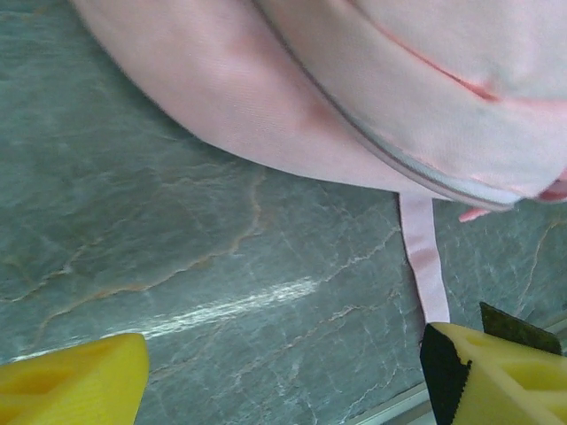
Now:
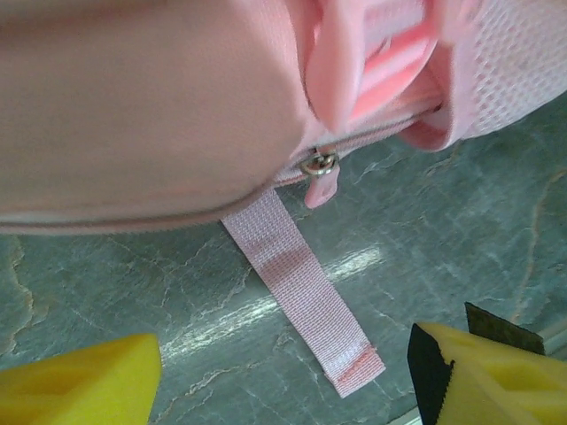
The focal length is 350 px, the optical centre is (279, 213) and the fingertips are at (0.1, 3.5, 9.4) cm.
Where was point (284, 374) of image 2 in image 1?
[389, 320]
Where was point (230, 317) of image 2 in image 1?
[370, 267]
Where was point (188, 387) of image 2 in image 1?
[331, 314]
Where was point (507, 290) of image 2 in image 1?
[515, 295]
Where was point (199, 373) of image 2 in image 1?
[341, 305]
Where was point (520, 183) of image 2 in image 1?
[535, 223]
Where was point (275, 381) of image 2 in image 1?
[383, 324]
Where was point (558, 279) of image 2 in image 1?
[541, 295]
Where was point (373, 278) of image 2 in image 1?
[451, 263]
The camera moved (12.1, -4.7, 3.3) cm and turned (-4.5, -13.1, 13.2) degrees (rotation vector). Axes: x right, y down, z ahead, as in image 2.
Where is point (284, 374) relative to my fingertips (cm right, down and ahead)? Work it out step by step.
In image 1: (389, 320)
Lens distortion: small
With the camera's turn undone = (389, 320) rotated by (4.5, 13.1, -13.2) degrees = (503, 261)
Disparity in x = 503 - 284 = 219 px
Pixels from centre = 503 - 279 = 224 px
Depth = (focal length · move right - pixels from centre · move ahead) / disparity = (350 · 12.1 - 224 · 3.3) / 219 = (4235 - 739.2) / 219 = 3495.8 / 219 = 16.0 cm
Right of the camera = (x - centre x) · depth / focal length = (284 - 279) · 16.0 / 350 = 0.2 cm
Down from the camera = (y - centre y) · depth / focal length = (374 - 213) · 16.0 / 350 = 7.4 cm
Offset = (right, down, depth) - fingertips = (0.2, 7.4, 16.0) - (0.1, 3.5, 9.4) = (0.1, 3.9, 6.6) cm
If I closed now, would that point be between the fingertips? no
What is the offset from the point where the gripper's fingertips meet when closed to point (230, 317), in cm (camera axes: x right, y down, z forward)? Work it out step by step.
In image 1: (370, 267)
Lens distortion: small
With the camera's turn undone = (370, 267) rotated by (4.5, 13.1, -13.2) degrees = (469, 209)
Disparity in x = 469 - 230 = 239 px
Pixels from centre = 469 - 279 = 190 px
Depth = (focal length · move right - pixels from centre · move ahead) / disparity = (350 · 12.1 - 190 · 3.3) / 239 = (4235 - 627) / 239 = 3608 / 239 = 15.1 cm
Right of the camera = (x - centre x) · depth / focal length = (230 - 279) · 15.1 / 350 = -2.1 cm
Down from the camera = (y - centre y) · depth / focal length = (317 - 213) · 15.1 / 350 = 4.5 cm
Offset = (right, down, depth) - fingertips = (-2.1, 4.5, 15.1) - (0.1, 3.5, 9.4) = (-2.2, 1.0, 5.7) cm
If I closed now, would that point be between the fingertips? no
